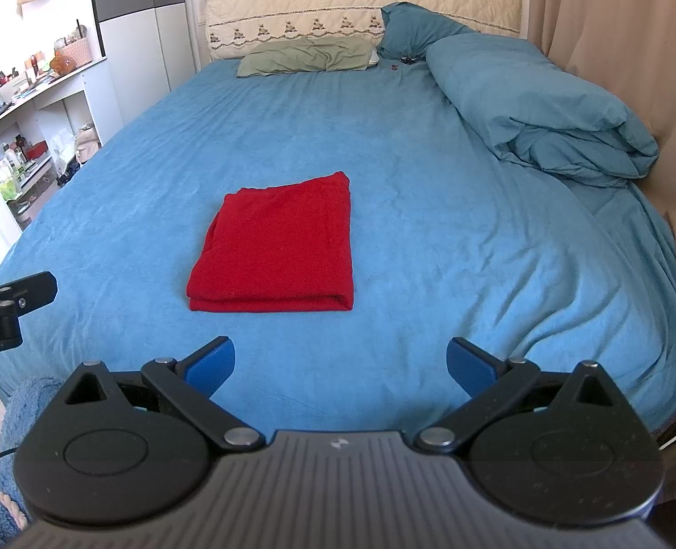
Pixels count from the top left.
point-to-point distance pixel [226, 60]–the blue bed sheet near [444, 236] (m) = 1.660
depth of the blue bed sheet near [444, 236] (m) = 0.521
farther target (the rolled blue duvet near [543, 102], the red garment near [280, 246]) = rolled blue duvet
